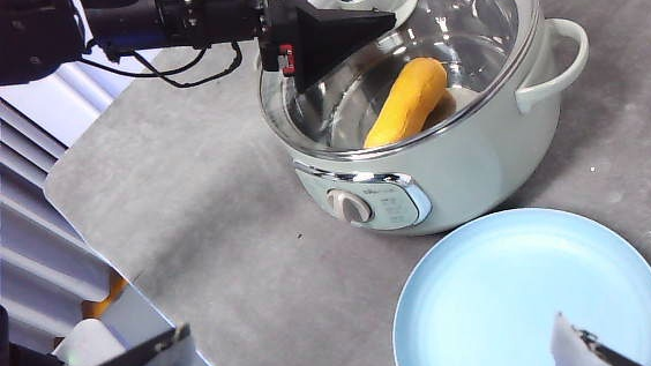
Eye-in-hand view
Prompt: Is the straight-line distance from the robot's fingertips to the lid at (473, 16) more than 22cm? Write 1 for yes and 0 for no.
Response: 1

Prompt: in the photo, does the lid at (473, 16) have to go down or up to get to the light-blue plate at (480, 299)?
Response: down

Prompt: moving the gripper 10cm forward: do the fingertips end up short of the light-blue plate at (480, 299)? Write 1 for yes and 0 for no.
Response: 1

Prompt: Determine whether the light-blue plate at (480, 299) lies to the left or right of the gripper fingers in image coordinates.
Response: right

